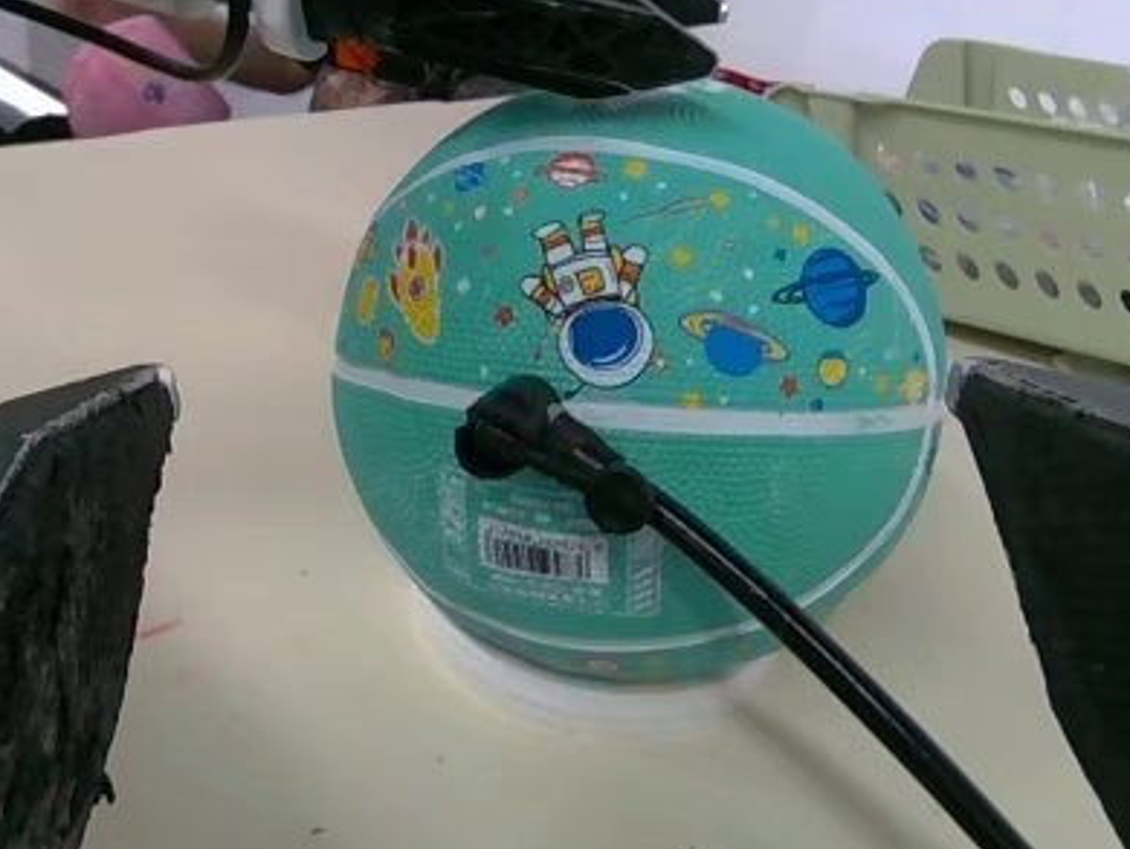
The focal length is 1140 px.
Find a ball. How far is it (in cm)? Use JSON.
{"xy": [676, 256], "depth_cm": 26.7}
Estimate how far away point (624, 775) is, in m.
0.293
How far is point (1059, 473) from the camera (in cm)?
8.5
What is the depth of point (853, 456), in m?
0.269
